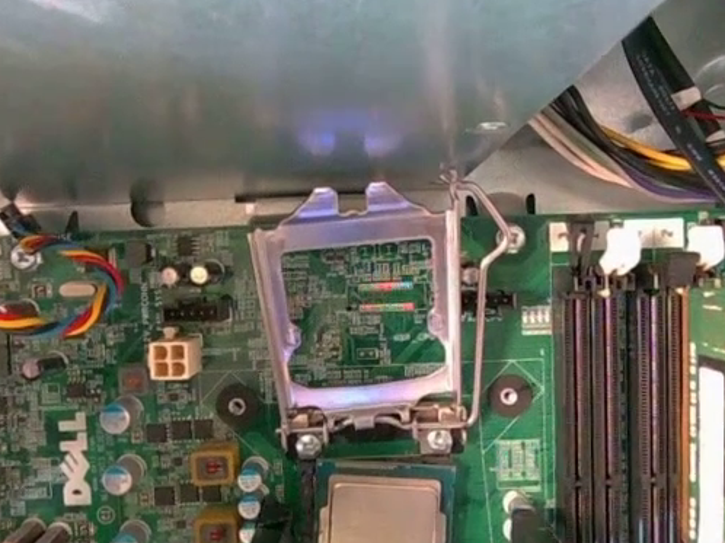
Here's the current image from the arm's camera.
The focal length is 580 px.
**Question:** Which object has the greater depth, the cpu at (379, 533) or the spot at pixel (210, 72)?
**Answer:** the cpu at (379, 533)

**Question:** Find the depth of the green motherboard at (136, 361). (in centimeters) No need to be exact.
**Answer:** about 16 cm

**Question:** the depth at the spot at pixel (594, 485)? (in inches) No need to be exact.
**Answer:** about 6 in

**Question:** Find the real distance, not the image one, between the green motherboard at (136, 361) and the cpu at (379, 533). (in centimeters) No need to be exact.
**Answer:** about 8 cm

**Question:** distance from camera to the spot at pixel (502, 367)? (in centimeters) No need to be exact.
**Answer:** about 16 cm

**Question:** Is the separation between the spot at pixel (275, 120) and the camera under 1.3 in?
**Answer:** no

